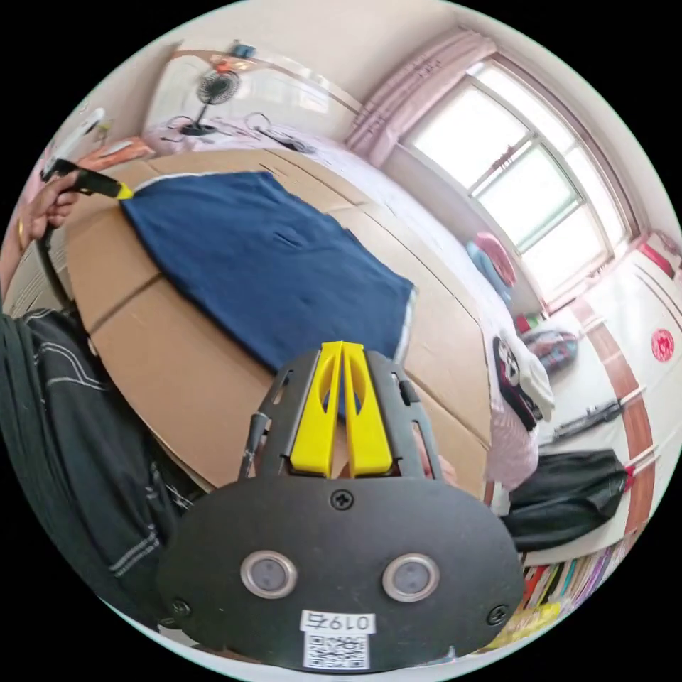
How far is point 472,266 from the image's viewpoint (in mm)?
2374

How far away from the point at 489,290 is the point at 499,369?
1863 millimetres

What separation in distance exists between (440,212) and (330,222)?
363.9 cm

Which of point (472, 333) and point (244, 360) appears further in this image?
point (472, 333)

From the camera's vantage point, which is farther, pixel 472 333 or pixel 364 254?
pixel 472 333

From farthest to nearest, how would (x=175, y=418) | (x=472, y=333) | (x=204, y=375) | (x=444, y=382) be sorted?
1. (x=472, y=333)
2. (x=444, y=382)
3. (x=204, y=375)
4. (x=175, y=418)

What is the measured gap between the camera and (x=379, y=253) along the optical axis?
81.9 cm

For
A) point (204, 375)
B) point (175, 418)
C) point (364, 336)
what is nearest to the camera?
point (175, 418)

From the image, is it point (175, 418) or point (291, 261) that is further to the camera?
point (291, 261)

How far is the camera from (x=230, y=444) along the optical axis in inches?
10.67

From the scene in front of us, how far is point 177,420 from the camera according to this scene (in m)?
0.243

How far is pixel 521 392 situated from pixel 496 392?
219 mm

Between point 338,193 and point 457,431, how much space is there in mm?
1329

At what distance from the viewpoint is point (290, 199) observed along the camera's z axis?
1.962 feet

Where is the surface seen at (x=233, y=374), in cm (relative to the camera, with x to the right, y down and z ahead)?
(-19.5, 4.6, 32.1)

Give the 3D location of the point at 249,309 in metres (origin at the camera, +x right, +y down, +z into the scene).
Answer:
(-0.189, -0.078, 0.369)

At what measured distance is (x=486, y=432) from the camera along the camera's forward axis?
0.648 metres

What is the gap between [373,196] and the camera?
153.7cm

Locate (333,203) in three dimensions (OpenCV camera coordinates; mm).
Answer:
(-52, -740, 870)

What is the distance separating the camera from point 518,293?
9.213 ft

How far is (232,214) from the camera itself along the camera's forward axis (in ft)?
1.461

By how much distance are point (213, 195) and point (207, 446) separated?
0.693 meters

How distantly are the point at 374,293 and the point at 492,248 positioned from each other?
323.8 centimetres
